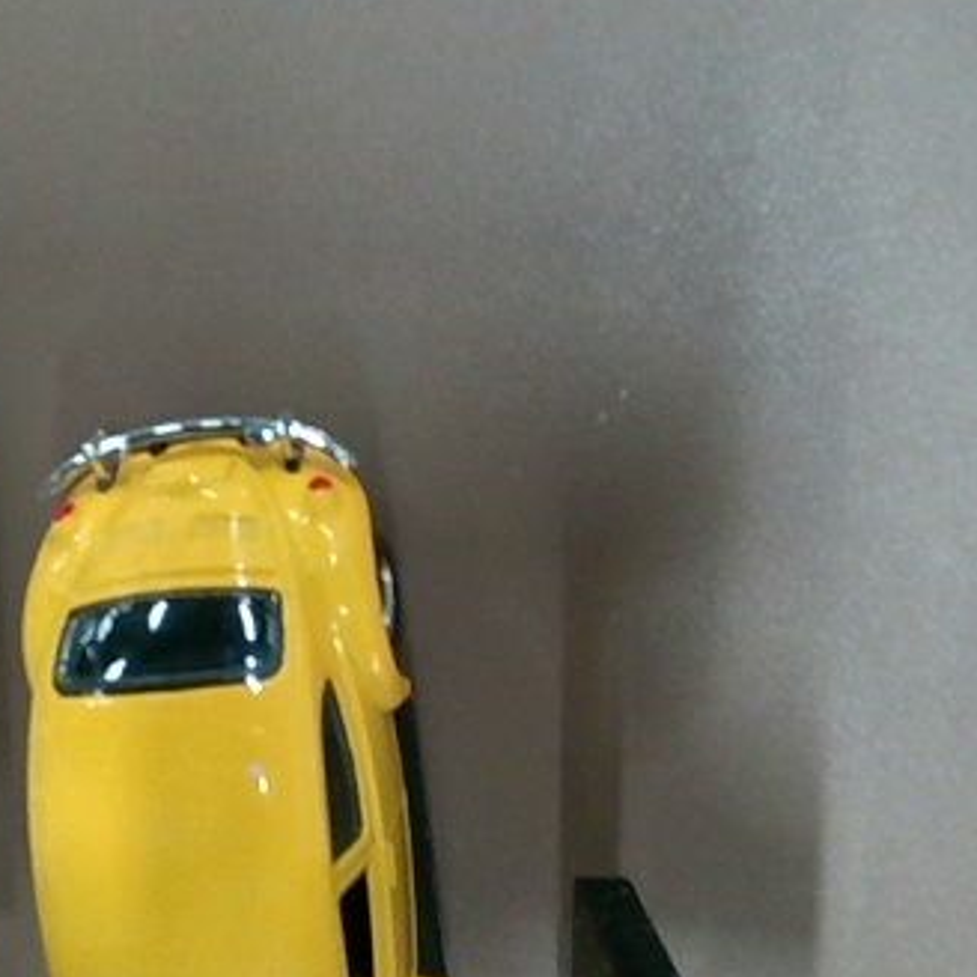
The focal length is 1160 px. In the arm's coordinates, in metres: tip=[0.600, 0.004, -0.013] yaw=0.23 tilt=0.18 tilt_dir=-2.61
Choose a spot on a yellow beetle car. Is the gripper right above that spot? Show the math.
Yellow beetle car: pixel (233, 877)
Spot straight below the gripper: (273, 911)
Offset right in the picture ≈ 0.006 m (measured parallel to the ground, though from here the point appears left of the landing spot)
Offset up in the picture ≈ 0.025 m
Picture right, in the arm's axes = (cos(yaw), sin(yaw)) = (cos(0.23), sin(0.23)) = (0.974, 0.228)
Picture up, in the arm's axes = (-sin(yaw), cos(yaw)) = (-0.228, 0.974)
Move = offset right · picture right + offset up · picture up = 0.006 · (0.974, 0.228) + 0.025 · (-0.228, 0.974) = (0.000, 0.026) m
Goal = tip + move = (0.600, 0.004) + (0.000, 0.026) = (0.600, 0.030) m
Distance to move = √(0.000² + 0.026²) = 0.026 m
Lined up (within 0.02 m)? 0.026 ≥ 0.02, so no
